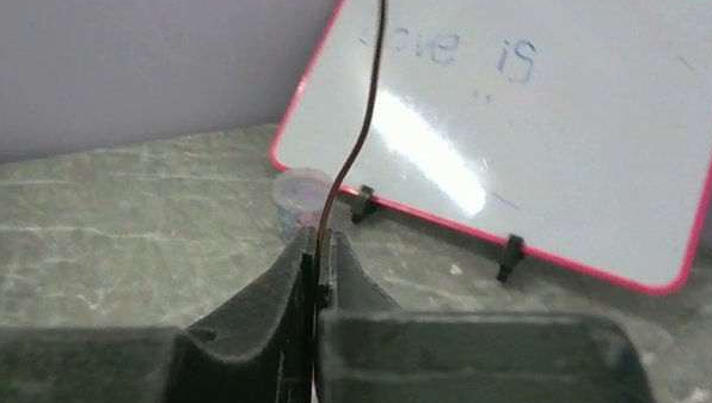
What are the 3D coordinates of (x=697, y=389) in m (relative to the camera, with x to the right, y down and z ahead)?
(0.262, 0.144, 0.408)

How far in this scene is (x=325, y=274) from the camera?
0.349ft

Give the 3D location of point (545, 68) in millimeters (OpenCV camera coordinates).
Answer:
(188, -132, 513)

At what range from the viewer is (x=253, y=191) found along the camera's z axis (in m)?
0.57

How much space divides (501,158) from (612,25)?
172 millimetres

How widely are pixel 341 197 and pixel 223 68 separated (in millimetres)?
236

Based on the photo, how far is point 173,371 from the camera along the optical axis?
0.109 feet

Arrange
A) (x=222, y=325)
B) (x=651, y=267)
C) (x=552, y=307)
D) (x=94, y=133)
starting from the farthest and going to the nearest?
(x=94, y=133)
(x=552, y=307)
(x=651, y=267)
(x=222, y=325)

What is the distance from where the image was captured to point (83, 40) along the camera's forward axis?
553 mm

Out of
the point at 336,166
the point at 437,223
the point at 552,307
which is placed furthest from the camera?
the point at 336,166

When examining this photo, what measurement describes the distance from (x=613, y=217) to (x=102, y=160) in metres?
0.55

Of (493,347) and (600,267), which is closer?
(493,347)

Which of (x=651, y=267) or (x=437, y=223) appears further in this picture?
(x=437, y=223)

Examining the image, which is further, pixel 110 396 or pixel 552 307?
pixel 552 307

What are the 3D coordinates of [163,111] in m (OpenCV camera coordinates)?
(-0.242, -0.112, 0.638)

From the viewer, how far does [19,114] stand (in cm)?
57.2

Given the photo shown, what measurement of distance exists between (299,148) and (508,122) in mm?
224

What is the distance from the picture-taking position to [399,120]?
54.8 centimetres

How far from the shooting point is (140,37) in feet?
1.89

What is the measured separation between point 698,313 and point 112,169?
24.08 inches

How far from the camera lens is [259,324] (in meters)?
0.08

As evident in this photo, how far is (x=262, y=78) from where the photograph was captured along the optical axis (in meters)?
0.67

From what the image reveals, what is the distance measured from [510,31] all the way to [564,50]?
0.06m
